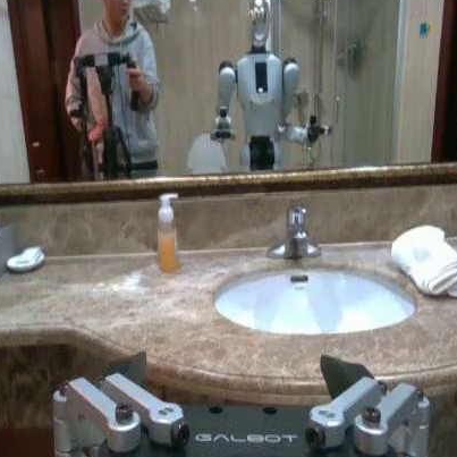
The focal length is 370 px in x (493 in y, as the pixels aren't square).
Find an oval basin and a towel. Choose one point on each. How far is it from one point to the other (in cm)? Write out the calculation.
Oval basin: pixel (313, 299), depth ≈ 68.7 cm
Towel: pixel (432, 261), depth ≈ 68.5 cm
Offset in the image plane ≈ 22.9 cm
Depth offset = 68.7 − 68.5 = 0.2 cm
Straight-line distance = √(offset in the image plane² + depth offset²) = √(22.9² + 0.2²) = 22.9 cm
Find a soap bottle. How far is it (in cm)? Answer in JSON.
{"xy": [168, 236], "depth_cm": 82.0}
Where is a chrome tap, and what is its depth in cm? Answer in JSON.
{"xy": [298, 236], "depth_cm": 83.5}
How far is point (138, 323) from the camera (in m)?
0.623
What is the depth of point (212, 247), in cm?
93.2
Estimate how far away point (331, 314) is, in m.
0.633
